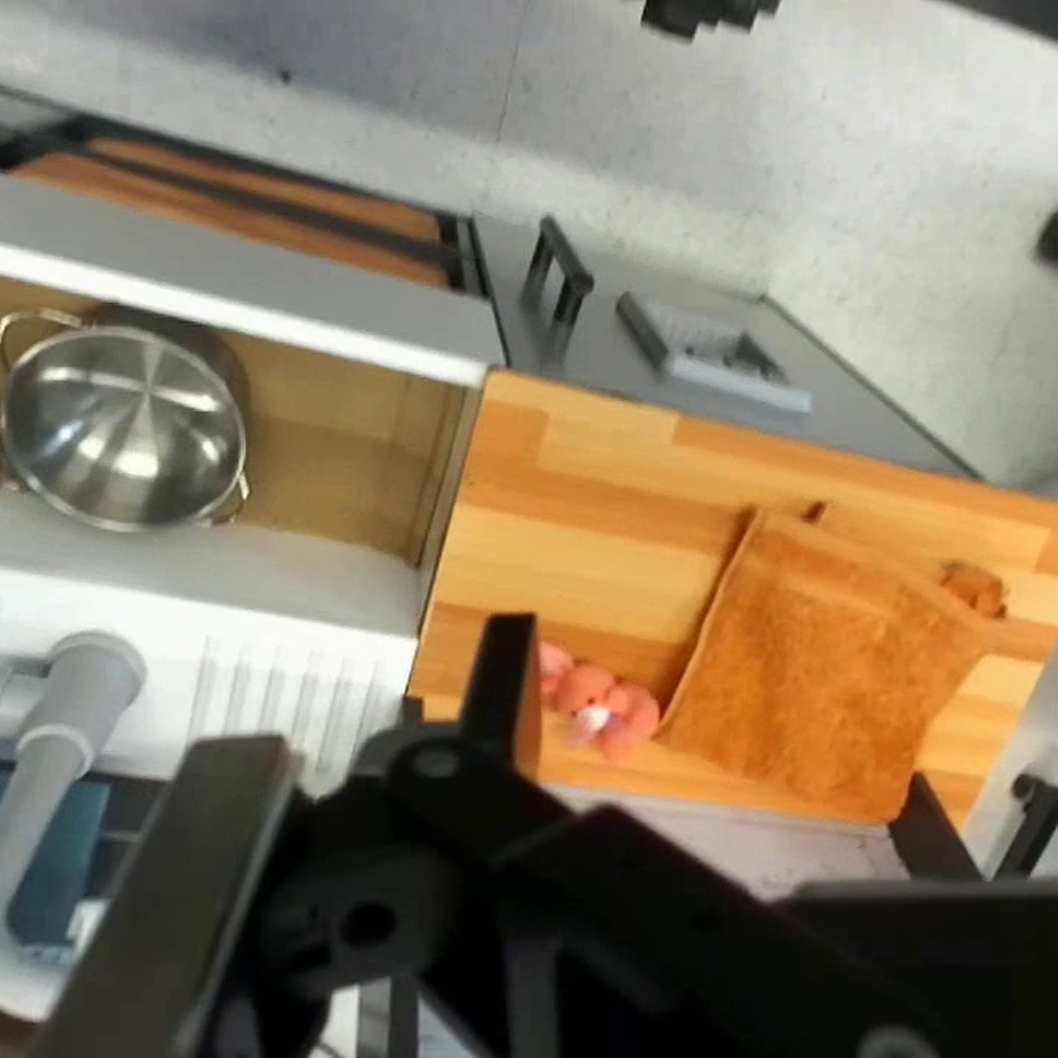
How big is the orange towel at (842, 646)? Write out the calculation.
Real size ≈ 15.4 cm
Edges: (785, 790), (880, 554)
Size in the image = sqrt((880 - 785)^2 + (790 - 554)^2) = 254 px
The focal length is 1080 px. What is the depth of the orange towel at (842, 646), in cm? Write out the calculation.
Distance = focal length * real size / size in the image = 1080 * 15.4 / 254 = 65.5 cm
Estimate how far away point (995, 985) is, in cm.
8.2
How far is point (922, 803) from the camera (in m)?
0.71
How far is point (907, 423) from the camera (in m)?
0.80
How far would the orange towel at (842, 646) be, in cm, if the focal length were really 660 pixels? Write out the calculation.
Distance = focal length * real size / size in the image = 660 * 15.4 / 254 = 40.0 cm
